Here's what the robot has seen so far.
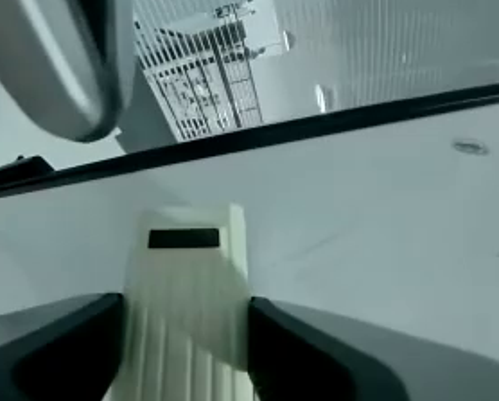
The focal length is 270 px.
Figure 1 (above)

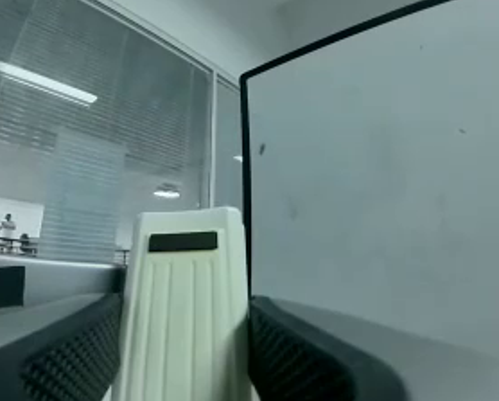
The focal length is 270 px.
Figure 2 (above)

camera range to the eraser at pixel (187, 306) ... 11 cm
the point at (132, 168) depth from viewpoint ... 112 cm
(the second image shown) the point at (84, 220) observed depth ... 93 cm
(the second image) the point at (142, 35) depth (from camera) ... 119 cm
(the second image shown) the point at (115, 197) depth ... 105 cm
